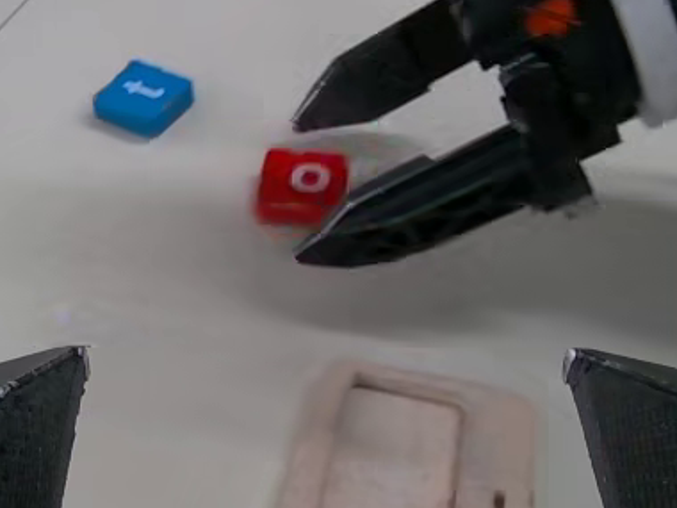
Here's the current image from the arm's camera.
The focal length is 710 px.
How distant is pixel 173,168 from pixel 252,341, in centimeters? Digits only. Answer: 9
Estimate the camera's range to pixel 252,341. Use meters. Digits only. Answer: 0.21
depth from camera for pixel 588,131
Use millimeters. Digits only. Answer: 194
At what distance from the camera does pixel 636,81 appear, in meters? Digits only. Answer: 0.19
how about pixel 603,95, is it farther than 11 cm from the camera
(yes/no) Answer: Yes
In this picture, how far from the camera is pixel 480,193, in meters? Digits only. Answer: 0.20
